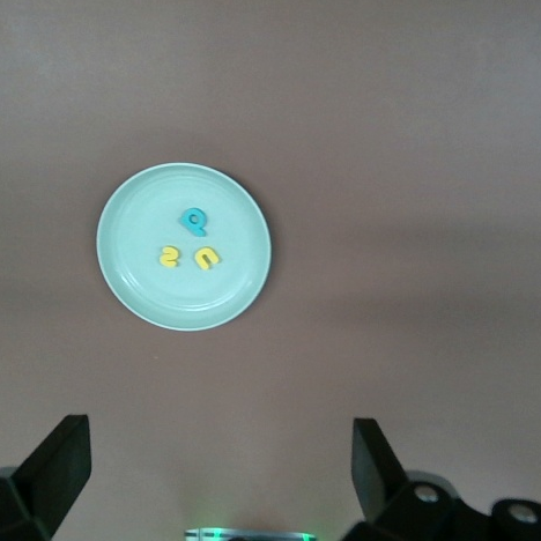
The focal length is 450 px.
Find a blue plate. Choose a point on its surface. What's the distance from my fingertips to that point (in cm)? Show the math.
Where the fingertips would meet: at (225, 428), depth ~ 16.4 cm
Blue plate: at (150, 217), depth ~ 52.0 cm
Forward = object depth - fingertip depth = 52.0 - 16.4 = 35.6 cm
Right of the fingertips ~ -11.0 cm
Down from the fingertips ~ -11.5 cm
Straight-line distance = sqrt(forward**2 + right**2 + down**2) = sqrt(35.6**2 + (-11.0)**2 + (-11.5)**2) = 39.0 cm
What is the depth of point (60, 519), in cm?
12.4
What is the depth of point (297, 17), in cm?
46.2
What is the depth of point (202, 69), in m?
0.48
